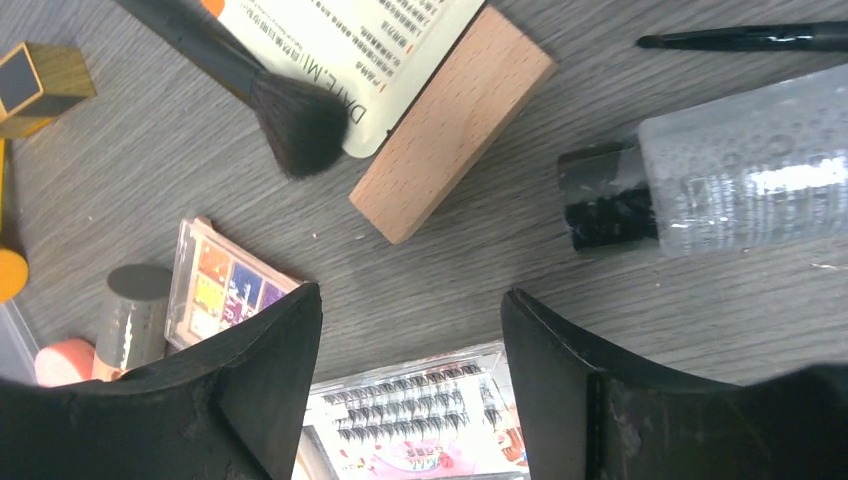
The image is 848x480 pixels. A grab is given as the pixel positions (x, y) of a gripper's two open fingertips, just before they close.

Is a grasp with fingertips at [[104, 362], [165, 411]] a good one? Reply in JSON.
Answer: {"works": false, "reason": "misses"}

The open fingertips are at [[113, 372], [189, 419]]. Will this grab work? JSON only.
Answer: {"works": false, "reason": "misses"}

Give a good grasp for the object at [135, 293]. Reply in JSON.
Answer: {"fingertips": [[141, 382], [153, 256]]}

